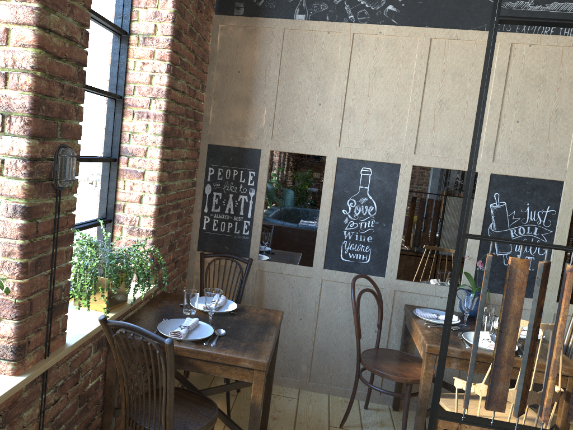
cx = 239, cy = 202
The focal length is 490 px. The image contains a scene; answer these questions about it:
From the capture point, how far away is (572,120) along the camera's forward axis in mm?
3049

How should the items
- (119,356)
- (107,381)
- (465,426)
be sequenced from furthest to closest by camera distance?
(107,381) > (119,356) > (465,426)

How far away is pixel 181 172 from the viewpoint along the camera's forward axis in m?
3.10

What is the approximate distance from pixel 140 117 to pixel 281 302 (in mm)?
1626

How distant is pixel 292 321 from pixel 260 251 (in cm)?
54

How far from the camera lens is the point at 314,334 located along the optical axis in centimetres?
343

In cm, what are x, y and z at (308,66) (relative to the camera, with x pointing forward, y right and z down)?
(330, 46, -91)

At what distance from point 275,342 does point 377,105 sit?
68.1 inches

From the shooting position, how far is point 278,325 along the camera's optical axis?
2615mm

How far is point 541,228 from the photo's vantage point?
313 cm

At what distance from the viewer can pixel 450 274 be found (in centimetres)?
325

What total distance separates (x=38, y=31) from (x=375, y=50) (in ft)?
7.67

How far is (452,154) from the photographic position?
3187mm

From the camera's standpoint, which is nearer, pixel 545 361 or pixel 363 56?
pixel 545 361

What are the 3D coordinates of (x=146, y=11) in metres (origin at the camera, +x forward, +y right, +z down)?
(2.65, -0.50, -1.02)

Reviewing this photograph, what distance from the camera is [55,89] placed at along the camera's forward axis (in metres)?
1.59

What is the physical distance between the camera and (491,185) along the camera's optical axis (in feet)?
10.4

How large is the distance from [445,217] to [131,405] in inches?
89.4

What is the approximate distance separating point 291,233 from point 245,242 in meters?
0.33

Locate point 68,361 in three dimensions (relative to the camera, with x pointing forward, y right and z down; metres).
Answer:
(1.94, -0.67, 0.62)

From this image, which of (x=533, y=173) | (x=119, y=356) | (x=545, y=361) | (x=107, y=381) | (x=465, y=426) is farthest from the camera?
(x=533, y=173)

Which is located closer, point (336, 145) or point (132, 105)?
point (132, 105)

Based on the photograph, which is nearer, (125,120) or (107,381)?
(107,381)
